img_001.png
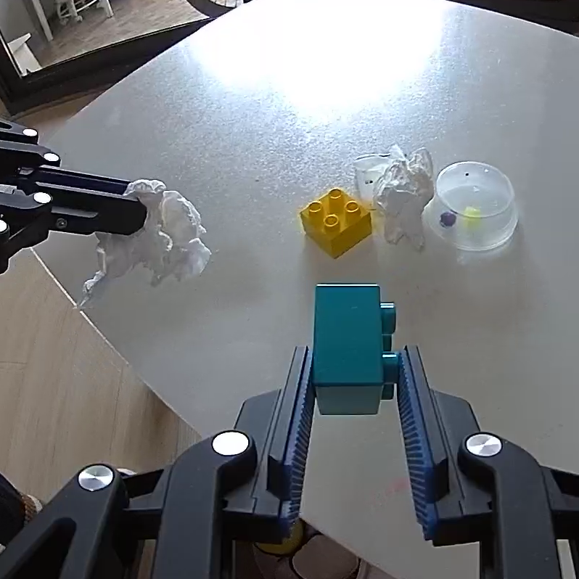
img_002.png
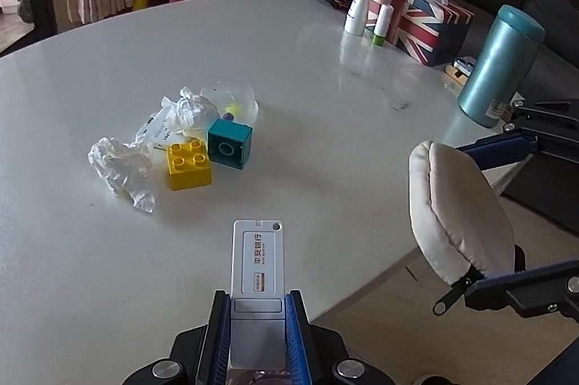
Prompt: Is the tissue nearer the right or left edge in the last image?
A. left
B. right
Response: A

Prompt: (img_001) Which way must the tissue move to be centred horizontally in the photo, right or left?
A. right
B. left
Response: B

